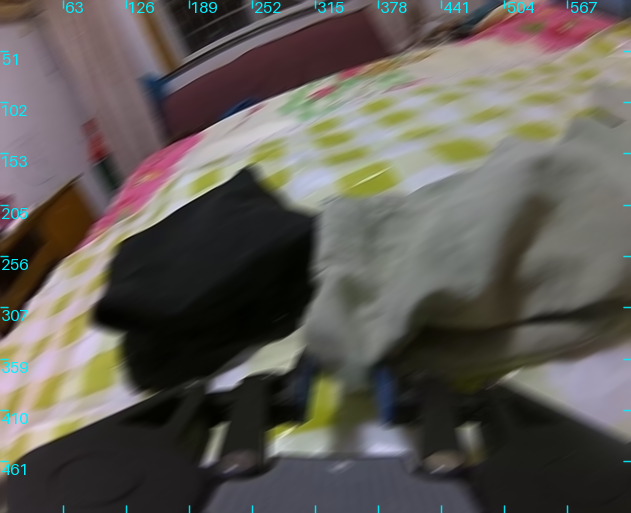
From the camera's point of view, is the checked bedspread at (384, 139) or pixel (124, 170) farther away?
pixel (124, 170)
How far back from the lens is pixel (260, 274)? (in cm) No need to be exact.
around 23 cm
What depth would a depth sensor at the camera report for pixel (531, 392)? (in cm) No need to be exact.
around 14 cm
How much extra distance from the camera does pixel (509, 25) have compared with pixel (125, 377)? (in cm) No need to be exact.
around 57 cm
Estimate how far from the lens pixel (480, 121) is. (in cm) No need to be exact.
around 41 cm
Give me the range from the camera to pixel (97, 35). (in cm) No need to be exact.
around 173 cm
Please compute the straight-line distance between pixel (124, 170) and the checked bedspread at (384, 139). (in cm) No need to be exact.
around 224 cm
